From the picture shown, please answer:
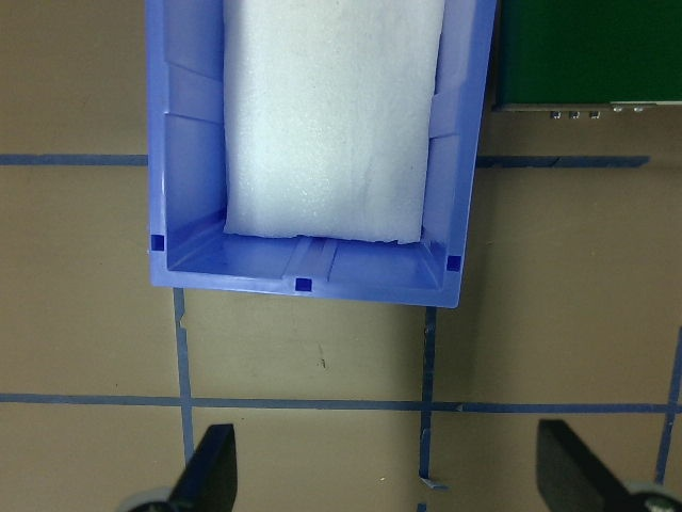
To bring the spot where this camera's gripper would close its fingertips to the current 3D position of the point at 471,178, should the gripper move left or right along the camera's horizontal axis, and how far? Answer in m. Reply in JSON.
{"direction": "right", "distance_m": 0.066}

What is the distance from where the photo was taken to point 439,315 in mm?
466

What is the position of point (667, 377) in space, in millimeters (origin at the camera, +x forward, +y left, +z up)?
(476, -313, -115)

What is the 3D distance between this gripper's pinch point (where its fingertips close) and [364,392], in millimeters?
333

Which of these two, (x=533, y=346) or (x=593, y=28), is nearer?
(x=593, y=28)

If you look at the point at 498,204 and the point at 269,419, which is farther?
the point at 269,419

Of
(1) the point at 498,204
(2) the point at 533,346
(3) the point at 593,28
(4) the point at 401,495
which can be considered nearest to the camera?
(3) the point at 593,28

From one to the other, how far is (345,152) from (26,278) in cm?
32.7

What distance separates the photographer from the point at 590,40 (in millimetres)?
344

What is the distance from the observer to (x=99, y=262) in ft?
1.51

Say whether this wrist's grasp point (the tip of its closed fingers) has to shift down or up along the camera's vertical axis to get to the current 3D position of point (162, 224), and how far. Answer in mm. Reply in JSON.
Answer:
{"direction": "up", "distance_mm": 79}

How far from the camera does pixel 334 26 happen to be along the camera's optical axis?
37.4 cm

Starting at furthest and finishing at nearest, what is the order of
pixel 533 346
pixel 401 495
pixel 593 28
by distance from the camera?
pixel 401 495 → pixel 533 346 → pixel 593 28

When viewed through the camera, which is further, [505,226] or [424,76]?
[505,226]

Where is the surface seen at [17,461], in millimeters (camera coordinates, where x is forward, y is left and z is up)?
(512, 340, -212)

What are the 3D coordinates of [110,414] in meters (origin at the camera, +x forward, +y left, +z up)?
(0.497, 0.235, -0.157)

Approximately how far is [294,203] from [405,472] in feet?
0.98

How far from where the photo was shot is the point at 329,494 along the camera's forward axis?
513mm

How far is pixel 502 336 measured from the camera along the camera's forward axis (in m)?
0.47

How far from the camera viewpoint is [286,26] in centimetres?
37.5

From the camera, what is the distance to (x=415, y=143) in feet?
1.29

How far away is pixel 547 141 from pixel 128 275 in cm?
39.7

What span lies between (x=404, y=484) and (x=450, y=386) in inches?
4.66

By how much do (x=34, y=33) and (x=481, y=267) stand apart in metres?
0.44

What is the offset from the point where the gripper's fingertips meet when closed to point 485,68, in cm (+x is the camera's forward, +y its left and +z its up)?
(12.9, -7.0, 16.8)

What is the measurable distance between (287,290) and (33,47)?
31.8cm

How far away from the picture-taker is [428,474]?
50.5 centimetres
